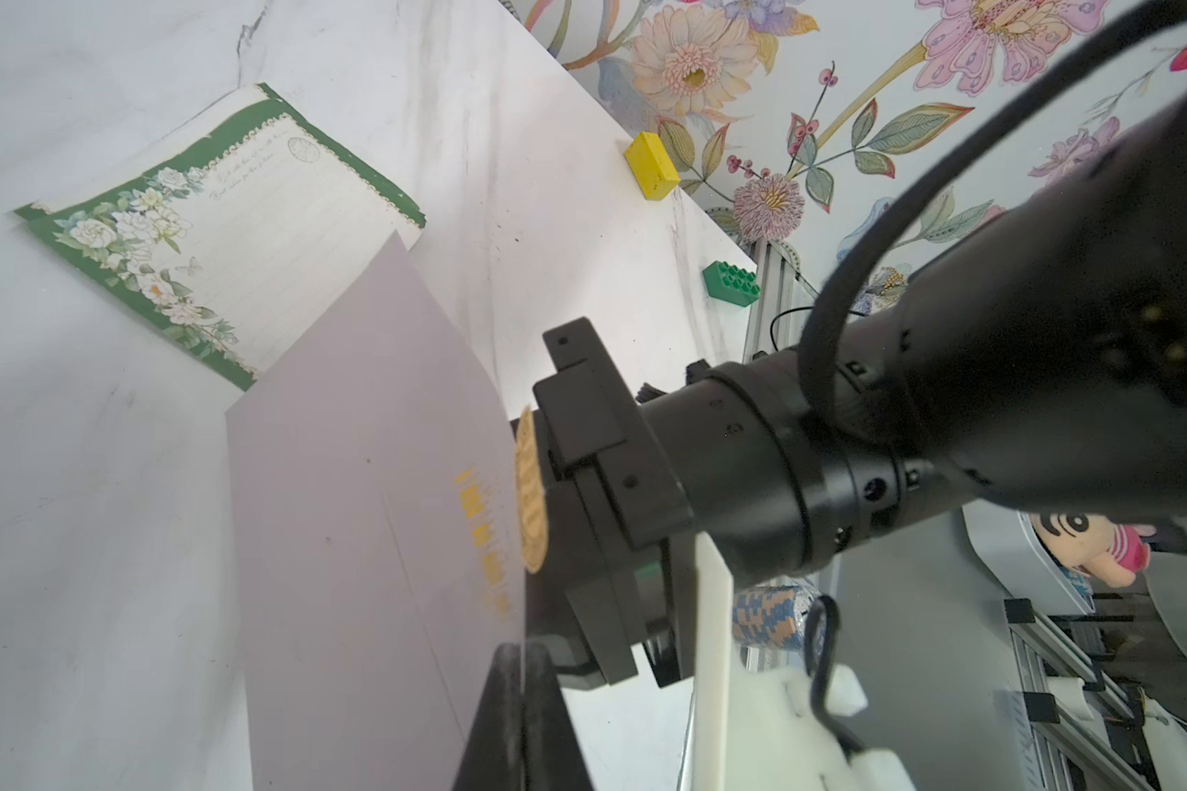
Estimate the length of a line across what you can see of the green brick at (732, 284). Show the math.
Real span ≈ 7.2 cm
Edge pixels: (701, 274), (760, 293)
Span in pixels = √((760 − 701)² + (293 − 274)²) = 62 px
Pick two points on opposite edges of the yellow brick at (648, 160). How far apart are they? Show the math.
Real span ≈ 6.7 cm
Edge pixels: (636, 137), (666, 195)
Span in pixels = √((666 − 636)² + (195 − 137)²) = 65 px
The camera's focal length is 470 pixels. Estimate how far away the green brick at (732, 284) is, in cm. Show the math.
Distance = focal length × real span ÷ span in pixels = 470 × 7.2 ÷ 62 = 54.6 cm
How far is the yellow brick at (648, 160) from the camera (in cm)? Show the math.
Distance = focal length × real span ÷ span in pixels = 470 × 6.7 ÷ 65 = 48.4 cm
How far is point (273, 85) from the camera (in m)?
0.323
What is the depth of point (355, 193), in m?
0.320
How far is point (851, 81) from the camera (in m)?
0.502
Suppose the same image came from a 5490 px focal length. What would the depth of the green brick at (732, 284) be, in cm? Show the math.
Distance = focal length × real span ÷ span in pixels = 5490 × 7.2 ÷ 62 = 637.5 cm
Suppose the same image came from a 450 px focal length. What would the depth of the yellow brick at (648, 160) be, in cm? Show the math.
Distance = focal length × real span ÷ span in pixels = 450 × 6.7 ÷ 65 = 46.4 cm
